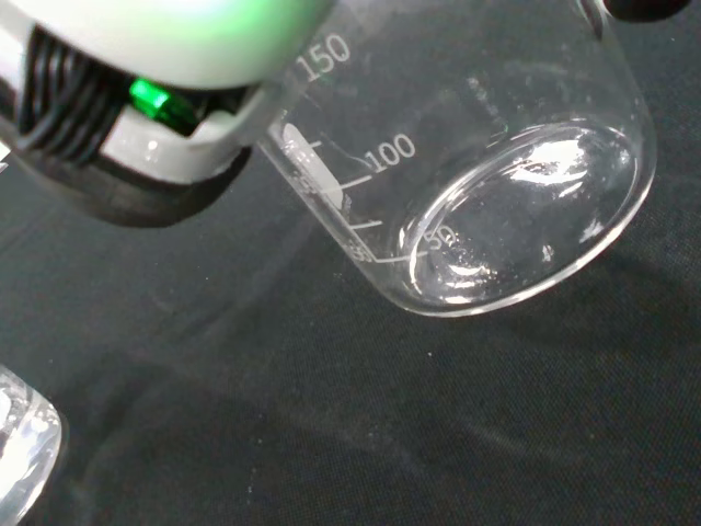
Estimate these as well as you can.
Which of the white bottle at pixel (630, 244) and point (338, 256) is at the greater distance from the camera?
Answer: No white bottle in view
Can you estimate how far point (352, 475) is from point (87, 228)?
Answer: Around 0.257 metres
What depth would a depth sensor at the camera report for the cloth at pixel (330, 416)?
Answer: Around 0.162 metres
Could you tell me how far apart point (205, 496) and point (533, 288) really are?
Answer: Around 0.094 metres
